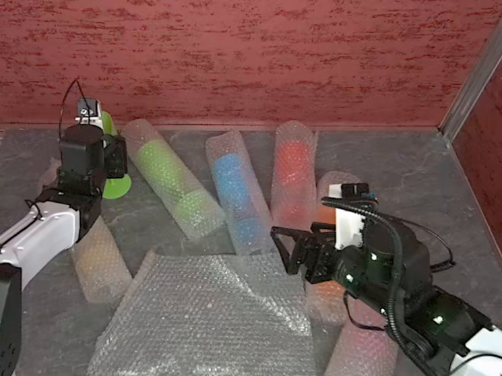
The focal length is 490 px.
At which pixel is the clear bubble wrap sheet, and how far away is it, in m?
(186, 325), 0.906 m
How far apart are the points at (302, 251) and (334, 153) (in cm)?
57.2
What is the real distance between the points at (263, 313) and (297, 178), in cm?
28.8
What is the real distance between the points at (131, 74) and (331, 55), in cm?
45.3
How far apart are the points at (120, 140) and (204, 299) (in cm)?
34.7
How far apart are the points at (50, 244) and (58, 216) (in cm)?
4.0
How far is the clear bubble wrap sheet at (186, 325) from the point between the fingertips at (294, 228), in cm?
29.4
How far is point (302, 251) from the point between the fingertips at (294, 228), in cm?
9.9
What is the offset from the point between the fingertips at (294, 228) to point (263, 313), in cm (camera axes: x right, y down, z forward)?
-2.7, 17.9, 15.8
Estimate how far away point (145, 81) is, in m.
1.144
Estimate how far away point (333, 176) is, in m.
1.032
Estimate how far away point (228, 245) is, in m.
1.013
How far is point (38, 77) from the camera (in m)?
1.147
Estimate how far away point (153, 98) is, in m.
1.182
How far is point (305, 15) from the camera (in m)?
1.006
